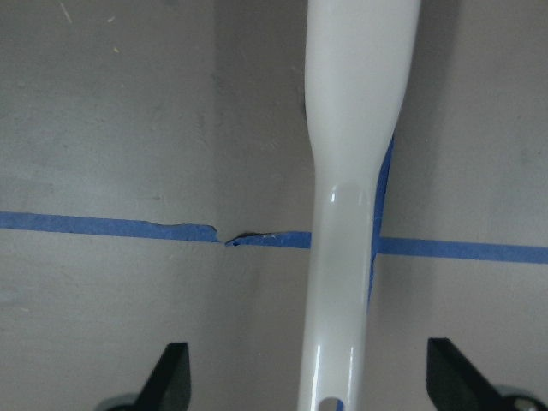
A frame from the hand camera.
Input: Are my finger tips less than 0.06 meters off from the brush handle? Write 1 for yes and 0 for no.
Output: 0
